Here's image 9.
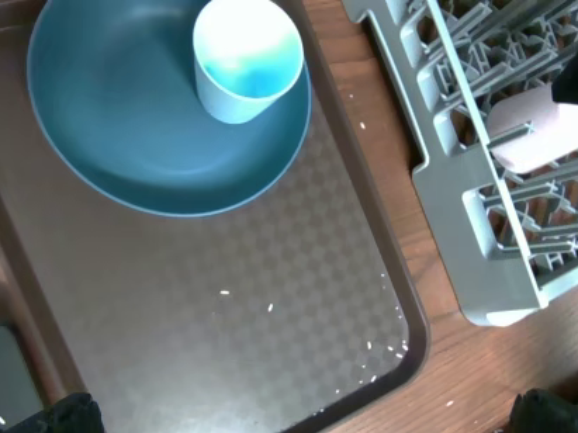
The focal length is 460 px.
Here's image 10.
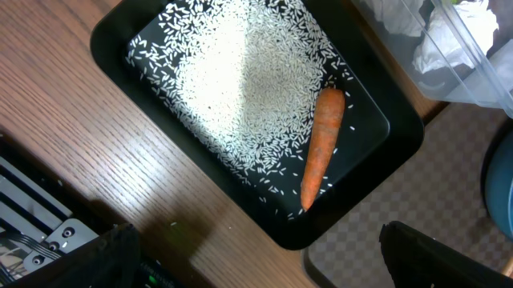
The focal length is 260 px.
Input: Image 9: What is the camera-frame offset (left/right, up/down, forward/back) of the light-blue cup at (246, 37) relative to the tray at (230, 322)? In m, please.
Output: right 0.018 metres; up 0.219 metres; back 0.044 metres
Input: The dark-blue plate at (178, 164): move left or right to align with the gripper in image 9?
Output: right
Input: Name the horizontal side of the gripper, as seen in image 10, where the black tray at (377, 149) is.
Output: right
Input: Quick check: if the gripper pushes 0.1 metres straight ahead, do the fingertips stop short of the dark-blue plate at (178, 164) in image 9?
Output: yes
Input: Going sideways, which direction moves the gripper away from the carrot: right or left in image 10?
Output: left
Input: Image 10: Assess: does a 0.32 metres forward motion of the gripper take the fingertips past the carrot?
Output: yes
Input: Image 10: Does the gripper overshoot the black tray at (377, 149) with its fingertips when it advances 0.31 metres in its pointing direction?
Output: yes
